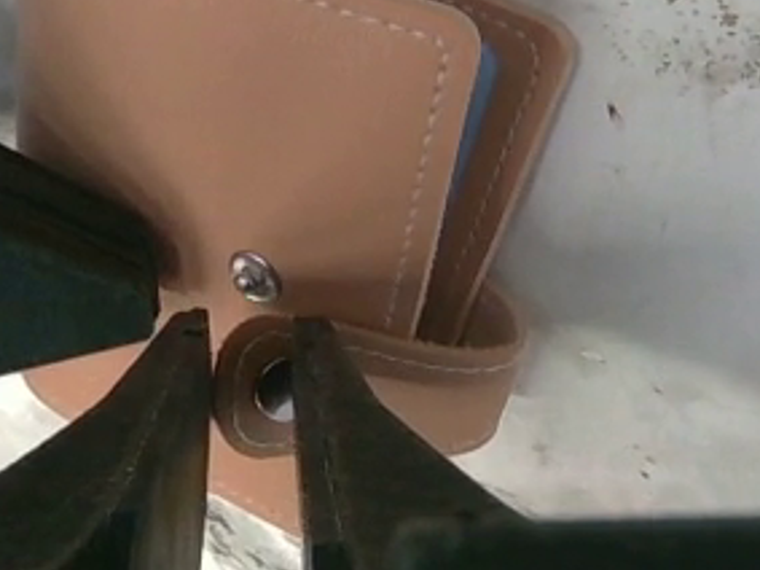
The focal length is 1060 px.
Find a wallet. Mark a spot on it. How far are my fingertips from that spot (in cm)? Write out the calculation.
Where the fingertips would meet: at (254, 339), depth ≈ 14.9 cm
Wallet: at (320, 114), depth ≈ 13.2 cm
Ahead = object depth − fingertip depth = 13.2 − 14.9 = -1.7 cm
Right of the fingertips ≈ 0.9 cm
Down from the fingertips ≈ -3.0 cm
Distance = √(ahead² + right² + down²) = √((-1.7)² + 0.9² + (-3.0)²) = 3.6 cm
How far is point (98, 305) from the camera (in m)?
0.151
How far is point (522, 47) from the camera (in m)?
0.133
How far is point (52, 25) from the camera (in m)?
0.143
